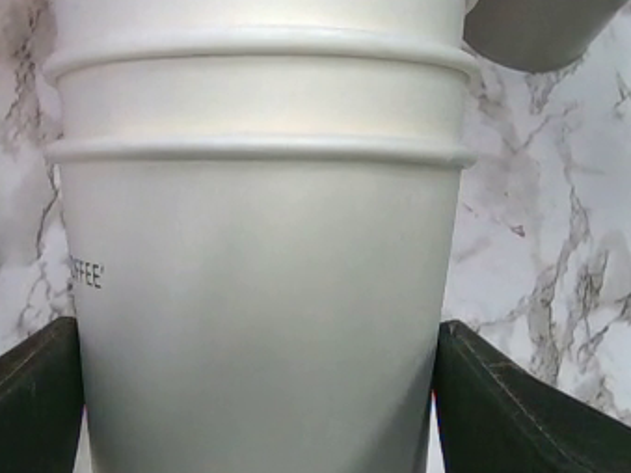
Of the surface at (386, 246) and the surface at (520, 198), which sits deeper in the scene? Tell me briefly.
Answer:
Looks like the surface at (520, 198).
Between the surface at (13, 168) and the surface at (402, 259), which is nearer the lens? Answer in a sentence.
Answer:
The closer one is the surface at (402, 259).
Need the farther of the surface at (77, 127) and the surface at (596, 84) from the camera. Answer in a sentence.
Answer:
The surface at (596, 84) is deeper.
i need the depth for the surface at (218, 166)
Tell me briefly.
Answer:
Depth: 10.5 cm.
